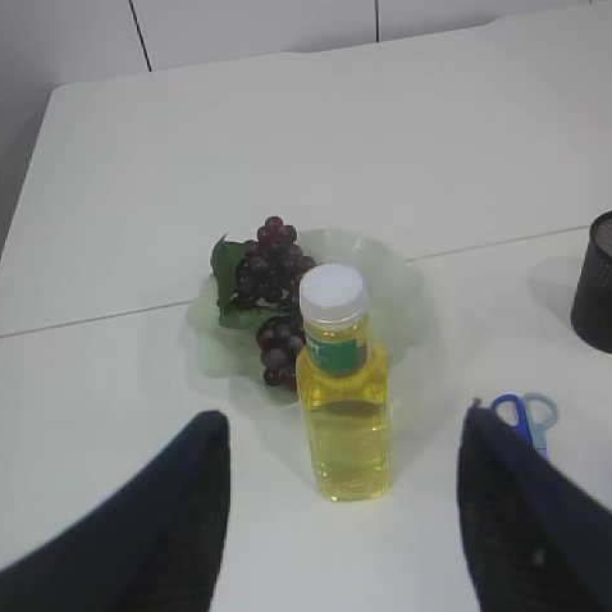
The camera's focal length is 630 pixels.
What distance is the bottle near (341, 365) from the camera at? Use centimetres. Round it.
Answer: 39 centimetres
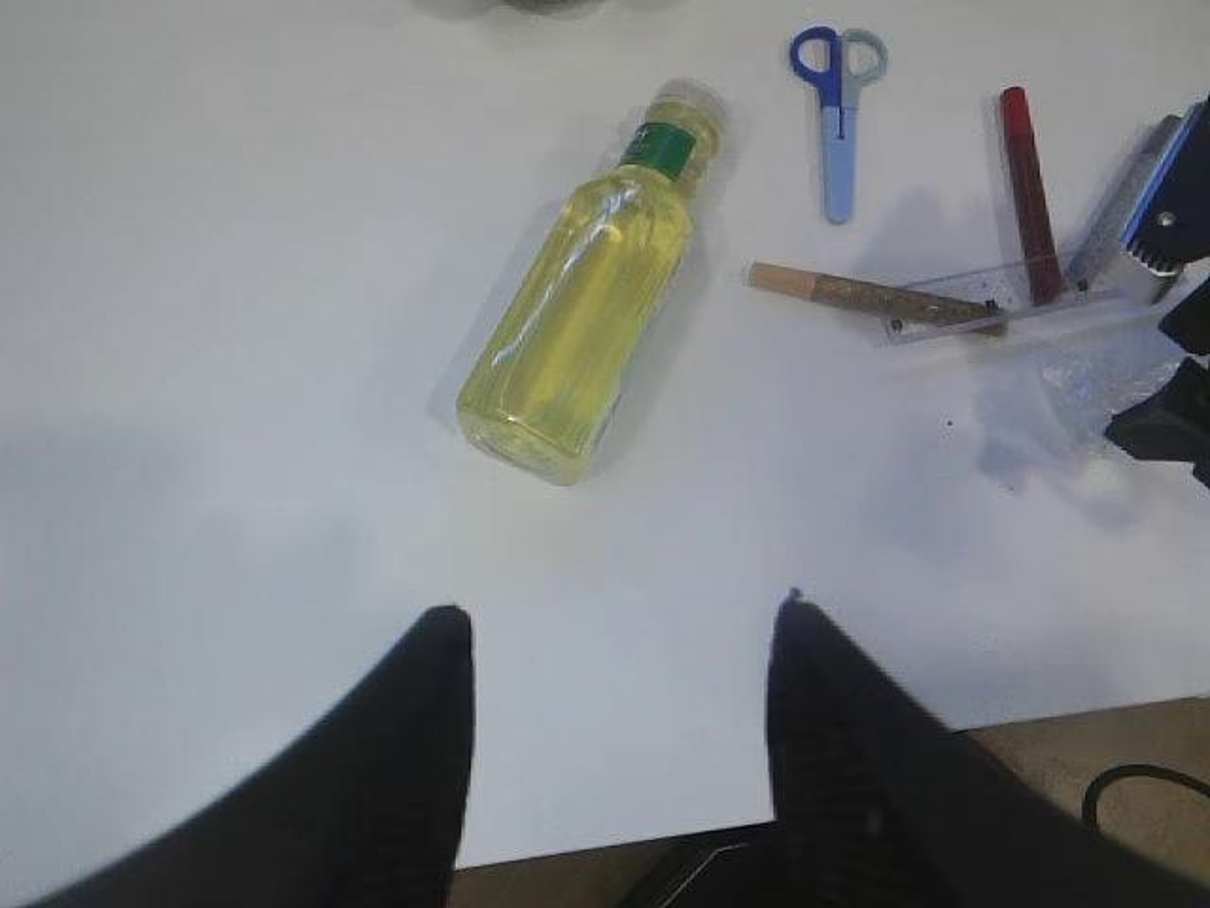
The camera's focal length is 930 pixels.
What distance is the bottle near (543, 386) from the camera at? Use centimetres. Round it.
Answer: 39 centimetres
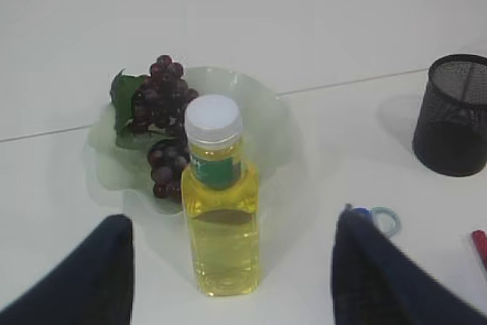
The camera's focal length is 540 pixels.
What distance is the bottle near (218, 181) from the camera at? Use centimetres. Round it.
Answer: 40 centimetres
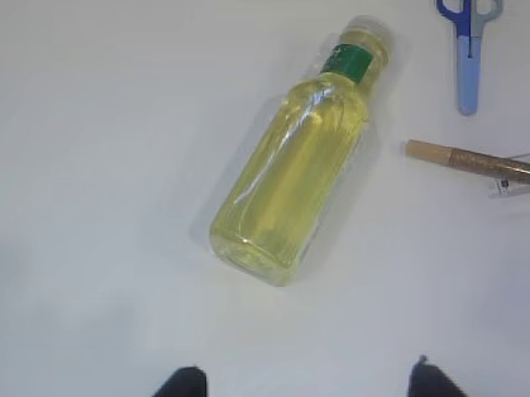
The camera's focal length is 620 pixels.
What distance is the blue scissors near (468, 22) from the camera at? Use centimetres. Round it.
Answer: 51 centimetres
